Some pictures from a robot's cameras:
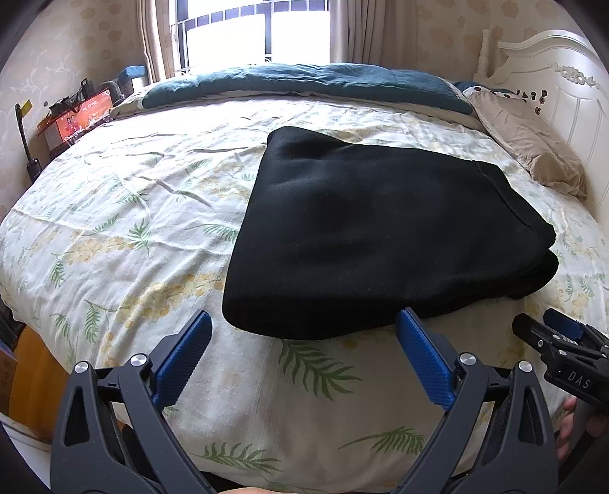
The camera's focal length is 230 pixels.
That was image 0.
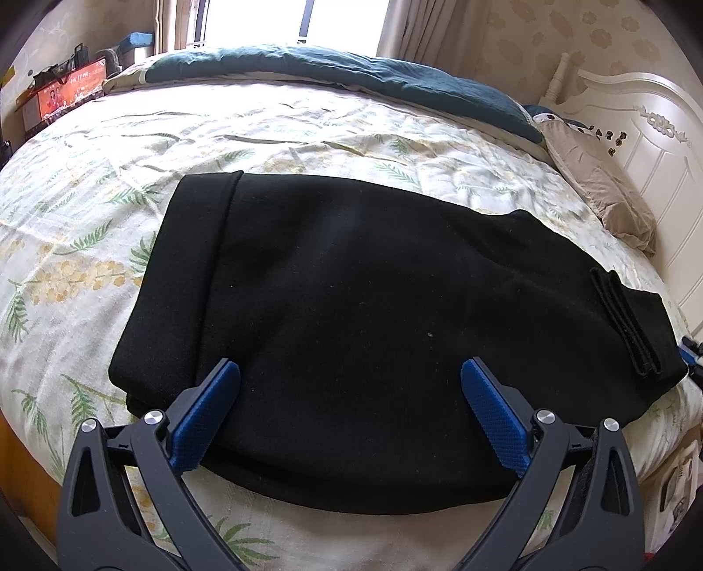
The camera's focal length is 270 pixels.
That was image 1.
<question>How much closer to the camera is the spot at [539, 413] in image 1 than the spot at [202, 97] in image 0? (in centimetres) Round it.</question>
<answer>62 centimeters</answer>
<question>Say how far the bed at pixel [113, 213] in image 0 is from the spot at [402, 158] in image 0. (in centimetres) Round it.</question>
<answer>~35 centimeters</answer>
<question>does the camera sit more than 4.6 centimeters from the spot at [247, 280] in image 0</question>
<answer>yes</answer>
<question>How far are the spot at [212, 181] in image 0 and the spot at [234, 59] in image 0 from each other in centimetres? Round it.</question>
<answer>~175 centimeters</answer>
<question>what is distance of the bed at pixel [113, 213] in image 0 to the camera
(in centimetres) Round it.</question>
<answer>~22 centimeters</answer>
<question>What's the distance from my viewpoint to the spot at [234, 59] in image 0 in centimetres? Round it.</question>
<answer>~130 centimeters</answer>
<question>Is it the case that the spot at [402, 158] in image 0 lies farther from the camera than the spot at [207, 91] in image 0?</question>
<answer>no</answer>
